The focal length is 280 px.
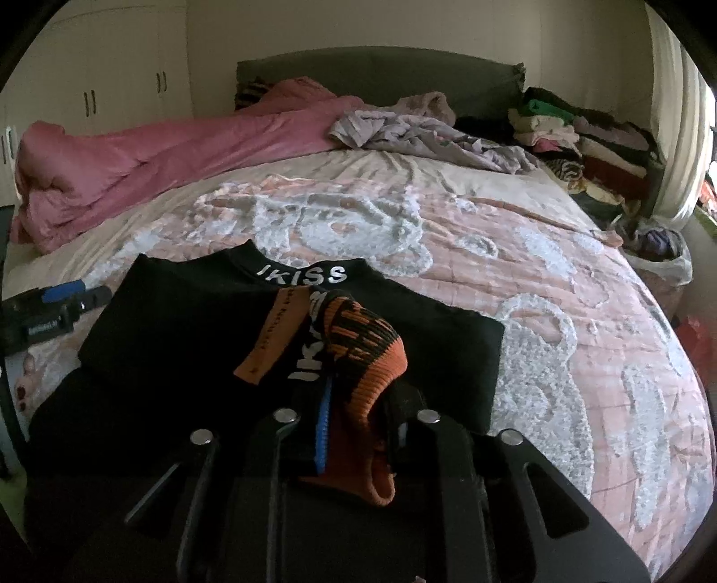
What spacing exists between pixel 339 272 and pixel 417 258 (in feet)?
0.34

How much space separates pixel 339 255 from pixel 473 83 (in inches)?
72.05

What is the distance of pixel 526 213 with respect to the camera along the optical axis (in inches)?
18.27

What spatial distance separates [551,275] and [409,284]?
0.21 meters

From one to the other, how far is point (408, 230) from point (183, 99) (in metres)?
2.91

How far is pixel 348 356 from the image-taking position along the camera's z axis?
110 mm

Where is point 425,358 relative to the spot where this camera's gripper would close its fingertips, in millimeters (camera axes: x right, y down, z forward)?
(49, 9, 61)

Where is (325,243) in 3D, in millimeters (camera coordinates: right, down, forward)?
(-39, -65, 341)

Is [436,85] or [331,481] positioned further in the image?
[436,85]

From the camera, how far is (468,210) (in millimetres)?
456

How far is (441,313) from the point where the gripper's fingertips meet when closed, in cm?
12.9

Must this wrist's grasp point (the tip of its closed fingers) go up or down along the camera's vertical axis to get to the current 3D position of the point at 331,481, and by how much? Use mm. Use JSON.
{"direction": "down", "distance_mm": 39}

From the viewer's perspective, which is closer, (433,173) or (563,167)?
(433,173)

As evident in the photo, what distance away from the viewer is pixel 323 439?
71mm

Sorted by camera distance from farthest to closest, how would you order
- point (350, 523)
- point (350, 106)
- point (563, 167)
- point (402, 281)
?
point (350, 106), point (563, 167), point (402, 281), point (350, 523)

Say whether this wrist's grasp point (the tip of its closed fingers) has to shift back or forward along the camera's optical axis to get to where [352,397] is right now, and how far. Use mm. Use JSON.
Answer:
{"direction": "back", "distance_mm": 31}

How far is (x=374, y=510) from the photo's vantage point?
11.7 centimetres

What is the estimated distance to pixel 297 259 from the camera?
313 millimetres

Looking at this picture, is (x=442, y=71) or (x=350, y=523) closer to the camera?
(x=350, y=523)

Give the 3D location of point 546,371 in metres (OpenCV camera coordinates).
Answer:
(0.166, 0.067, 0.190)

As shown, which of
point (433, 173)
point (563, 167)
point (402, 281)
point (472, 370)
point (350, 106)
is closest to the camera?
point (472, 370)

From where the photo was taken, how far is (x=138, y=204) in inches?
23.01

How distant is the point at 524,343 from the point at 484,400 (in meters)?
0.09

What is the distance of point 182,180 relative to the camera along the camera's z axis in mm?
655

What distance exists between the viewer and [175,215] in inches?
17.76

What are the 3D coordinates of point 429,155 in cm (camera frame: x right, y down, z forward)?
(22.4, -42.6, 74.5)
